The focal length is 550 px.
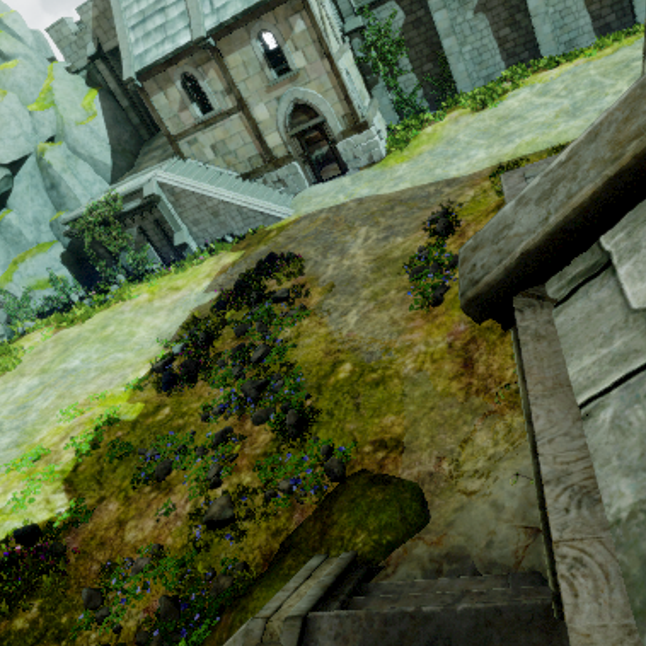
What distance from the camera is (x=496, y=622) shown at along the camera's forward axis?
17.5 feet

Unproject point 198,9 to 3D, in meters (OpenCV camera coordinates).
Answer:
(-5.01, -12.68, 21.36)

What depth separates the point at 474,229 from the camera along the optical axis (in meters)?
13.7

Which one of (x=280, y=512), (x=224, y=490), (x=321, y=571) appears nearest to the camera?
(x=321, y=571)

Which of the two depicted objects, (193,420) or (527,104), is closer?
(193,420)

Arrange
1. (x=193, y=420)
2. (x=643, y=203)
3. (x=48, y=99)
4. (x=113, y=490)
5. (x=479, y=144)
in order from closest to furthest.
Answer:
(x=643, y=203), (x=113, y=490), (x=193, y=420), (x=479, y=144), (x=48, y=99)

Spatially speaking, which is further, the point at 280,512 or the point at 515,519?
the point at 280,512

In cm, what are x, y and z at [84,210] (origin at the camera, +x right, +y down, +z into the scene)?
(-1062, -506, 2415)

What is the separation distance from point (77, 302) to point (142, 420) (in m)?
10.8

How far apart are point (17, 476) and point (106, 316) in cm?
862

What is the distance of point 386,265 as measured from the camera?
593 inches

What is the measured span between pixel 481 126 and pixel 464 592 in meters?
18.6

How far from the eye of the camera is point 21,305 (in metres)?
25.8

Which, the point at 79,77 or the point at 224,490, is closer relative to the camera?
the point at 224,490

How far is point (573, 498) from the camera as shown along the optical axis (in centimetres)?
168

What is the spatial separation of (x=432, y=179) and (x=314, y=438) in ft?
38.6

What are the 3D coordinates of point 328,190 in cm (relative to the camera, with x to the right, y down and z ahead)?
(23, -580, 2332)

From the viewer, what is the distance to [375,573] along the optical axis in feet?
24.6

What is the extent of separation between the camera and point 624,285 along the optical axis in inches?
81.6

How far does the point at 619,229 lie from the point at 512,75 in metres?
24.1

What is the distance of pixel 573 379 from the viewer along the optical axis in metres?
2.03

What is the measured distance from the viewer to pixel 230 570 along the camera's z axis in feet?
29.2

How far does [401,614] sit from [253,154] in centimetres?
2159
